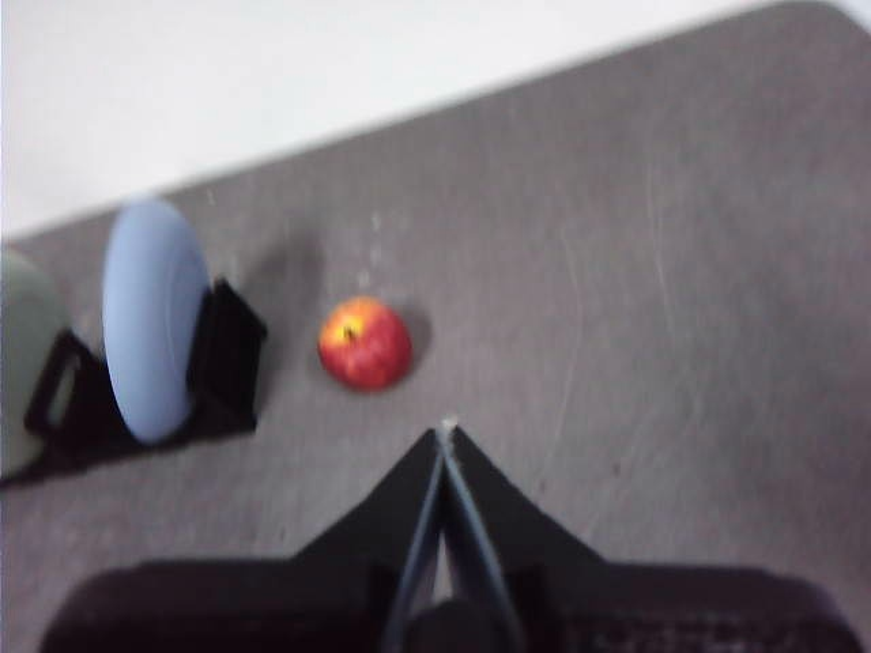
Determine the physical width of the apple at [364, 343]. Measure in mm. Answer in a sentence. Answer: A grasp on the apple at [364, 343] requires a jaw opening of about 77 millimetres.
